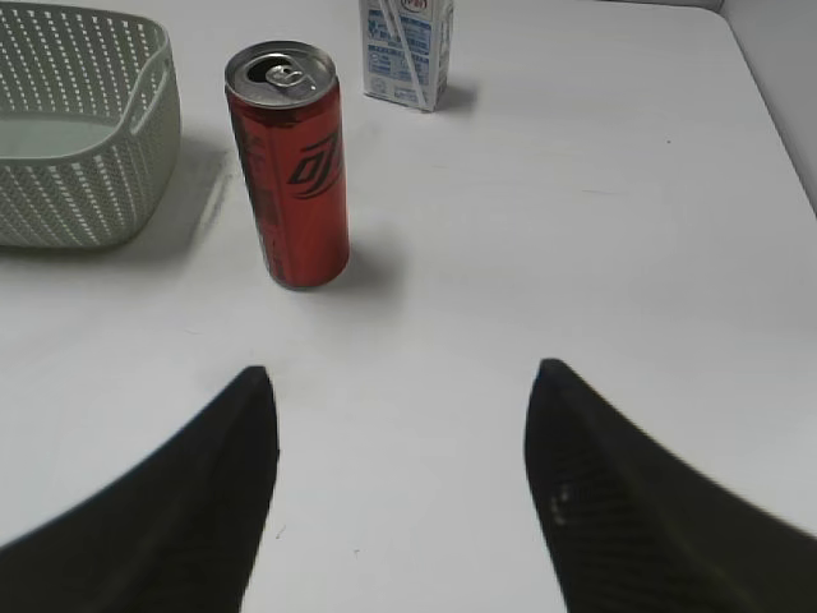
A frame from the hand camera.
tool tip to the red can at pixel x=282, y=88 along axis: 20.0 cm.
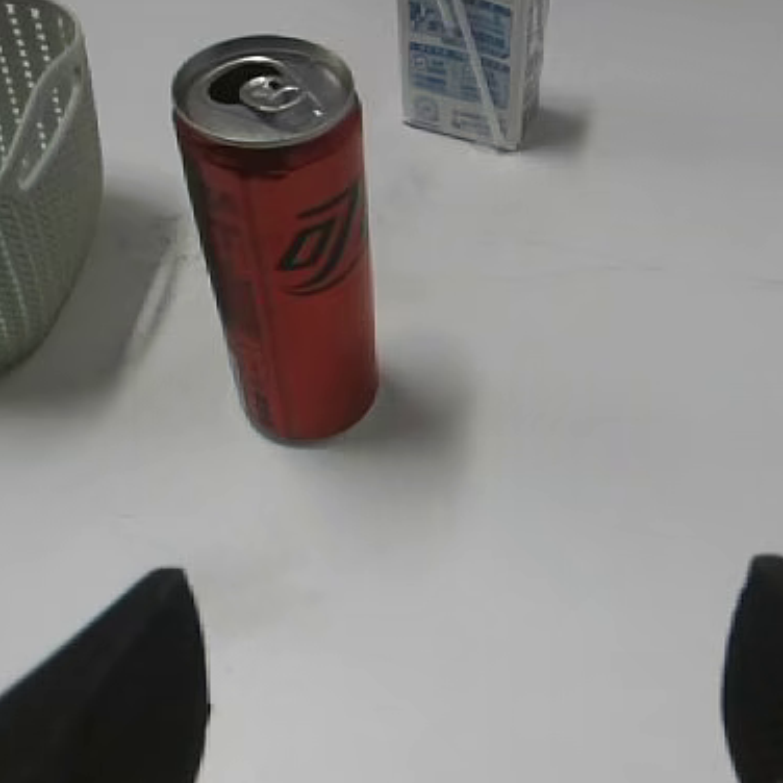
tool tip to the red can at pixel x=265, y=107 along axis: 20.1 cm.
